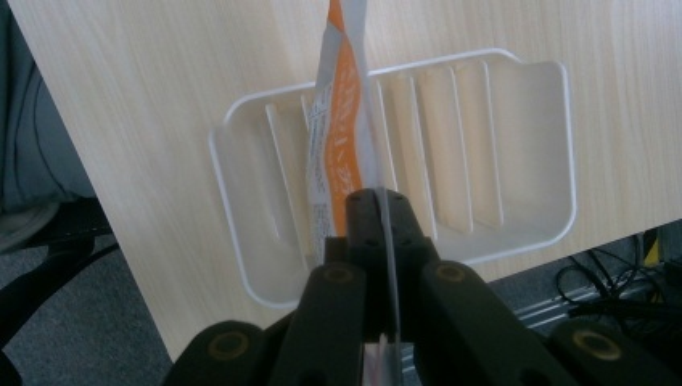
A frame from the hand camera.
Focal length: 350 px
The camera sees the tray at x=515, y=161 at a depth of 286 millimeters.
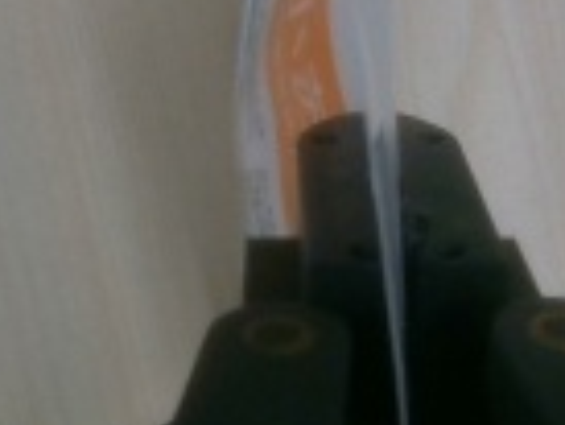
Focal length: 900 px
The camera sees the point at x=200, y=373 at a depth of 70 millimeters.
